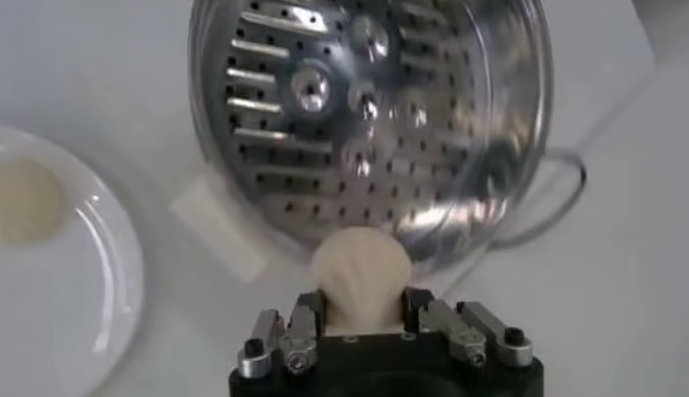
camera-to-surface at (396, 93) distance: 14.2 in.
camera-to-surface at (248, 111) distance: 12.8 in.
camera-to-surface at (624, 392) distance: 29.6 in.
camera-to-surface at (281, 70) distance: 13.0 in.
